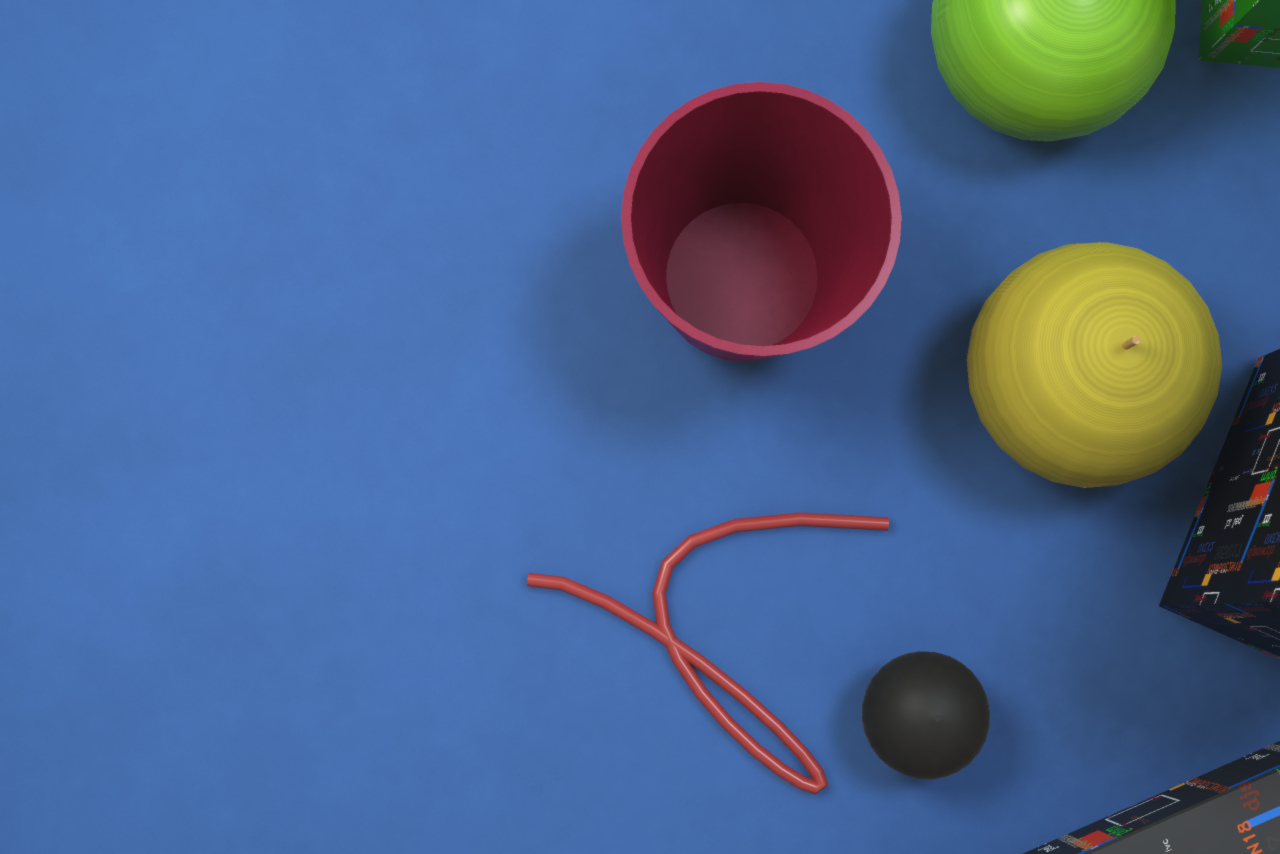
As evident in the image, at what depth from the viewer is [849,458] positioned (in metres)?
0.58

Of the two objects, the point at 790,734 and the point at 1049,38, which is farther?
the point at 790,734

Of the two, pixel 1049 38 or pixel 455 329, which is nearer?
pixel 1049 38

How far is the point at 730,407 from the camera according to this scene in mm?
583

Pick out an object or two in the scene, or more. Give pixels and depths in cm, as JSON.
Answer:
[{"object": "ball", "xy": [925, 715], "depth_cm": 52.8}]

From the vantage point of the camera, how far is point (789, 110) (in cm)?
51.5

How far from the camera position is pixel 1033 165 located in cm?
59.5

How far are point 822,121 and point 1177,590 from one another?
206 mm

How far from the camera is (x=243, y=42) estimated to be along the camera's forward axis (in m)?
0.60

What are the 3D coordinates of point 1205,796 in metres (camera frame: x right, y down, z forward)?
(0.187, 0.122, 0.536)

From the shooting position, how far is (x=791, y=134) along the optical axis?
0.53 metres

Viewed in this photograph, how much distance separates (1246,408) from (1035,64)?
147 millimetres

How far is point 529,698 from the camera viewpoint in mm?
570

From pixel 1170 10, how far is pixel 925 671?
0.23 metres

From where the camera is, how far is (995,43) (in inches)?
21.04

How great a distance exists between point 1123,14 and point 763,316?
0.516 feet

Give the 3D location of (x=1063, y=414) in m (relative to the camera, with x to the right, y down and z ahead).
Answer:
(0.135, -0.004, 0.515)
